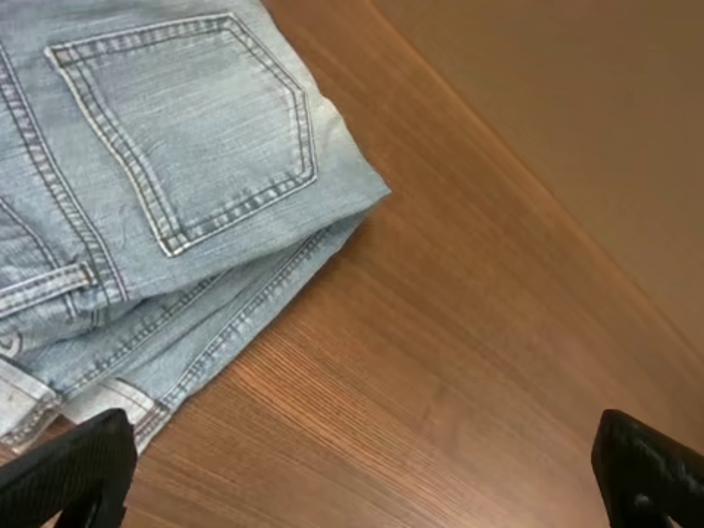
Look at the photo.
What is the projected distance from the fingertips to the jeans @ 140,184 along the approach direction? Measure in cm.
18.3 cm
Which side of the fingers is the jeans @ 140,184 on, and how far over? Measure in cm.
12.6 cm left
